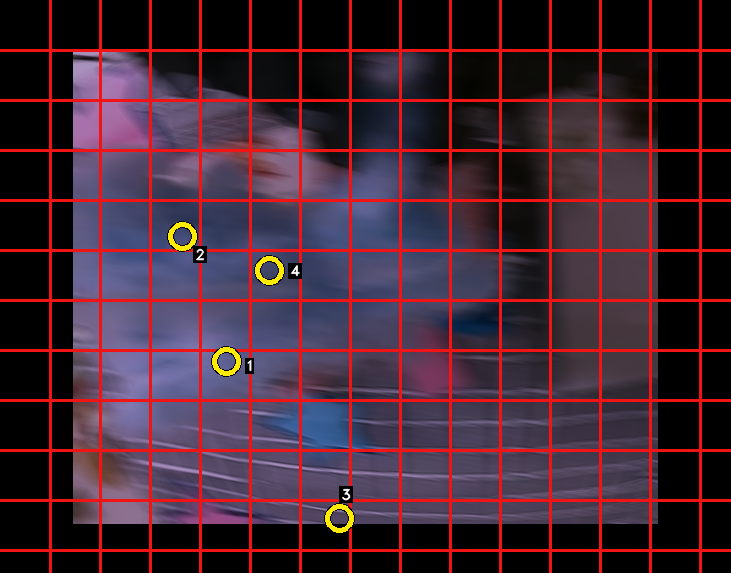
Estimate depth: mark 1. Close to 8.4 cm.
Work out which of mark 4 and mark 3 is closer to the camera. It looks like mark 4 is nearer.
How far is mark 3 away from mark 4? It comes to 50.0 cm.
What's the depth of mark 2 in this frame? Its depth is about 8.5 cm.
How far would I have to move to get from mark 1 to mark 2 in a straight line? Somewhere around 3.0 cm.
